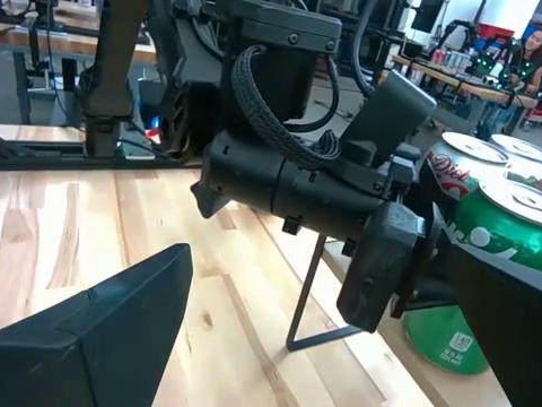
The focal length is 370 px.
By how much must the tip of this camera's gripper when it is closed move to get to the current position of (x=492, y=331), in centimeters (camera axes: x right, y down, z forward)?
(3.5, 1.3, -2.4)

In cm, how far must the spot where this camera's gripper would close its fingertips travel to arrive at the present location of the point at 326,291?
41.0

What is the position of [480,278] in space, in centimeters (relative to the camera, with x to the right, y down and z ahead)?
(5.2, 1.9, 8.8)

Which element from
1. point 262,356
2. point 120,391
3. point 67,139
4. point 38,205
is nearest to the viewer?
point 120,391

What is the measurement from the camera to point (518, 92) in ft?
9.275

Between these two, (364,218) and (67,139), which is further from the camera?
(67,139)

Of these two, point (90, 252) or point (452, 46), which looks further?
point (452, 46)

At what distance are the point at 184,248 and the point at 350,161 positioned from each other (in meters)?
0.136

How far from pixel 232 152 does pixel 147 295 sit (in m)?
0.155

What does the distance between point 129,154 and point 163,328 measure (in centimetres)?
65.4

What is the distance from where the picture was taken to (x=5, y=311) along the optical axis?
38.9cm

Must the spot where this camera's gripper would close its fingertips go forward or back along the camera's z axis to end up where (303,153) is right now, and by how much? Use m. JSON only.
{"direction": "forward", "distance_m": 0.100}

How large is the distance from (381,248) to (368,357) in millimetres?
314

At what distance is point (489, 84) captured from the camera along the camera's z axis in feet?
9.464

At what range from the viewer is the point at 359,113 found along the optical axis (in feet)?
0.687

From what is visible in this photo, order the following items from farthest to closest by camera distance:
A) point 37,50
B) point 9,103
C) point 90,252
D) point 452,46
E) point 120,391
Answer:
point 452,46
point 9,103
point 37,50
point 90,252
point 120,391

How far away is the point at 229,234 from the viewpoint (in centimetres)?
57.0

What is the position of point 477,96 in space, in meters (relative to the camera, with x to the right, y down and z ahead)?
(1.629, -0.843, 2.772)

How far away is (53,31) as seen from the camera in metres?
1.339

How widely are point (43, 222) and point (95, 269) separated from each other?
123 millimetres

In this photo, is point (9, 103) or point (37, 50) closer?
point (37, 50)

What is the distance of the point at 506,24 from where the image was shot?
3454 millimetres

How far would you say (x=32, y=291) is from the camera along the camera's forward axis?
0.416m

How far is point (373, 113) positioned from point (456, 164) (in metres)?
0.102

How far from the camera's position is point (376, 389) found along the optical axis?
0.383m

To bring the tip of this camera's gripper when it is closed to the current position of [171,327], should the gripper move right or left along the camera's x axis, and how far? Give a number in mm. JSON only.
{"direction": "left", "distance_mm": 43}

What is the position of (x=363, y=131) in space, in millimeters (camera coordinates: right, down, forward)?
(54, -42, 213)
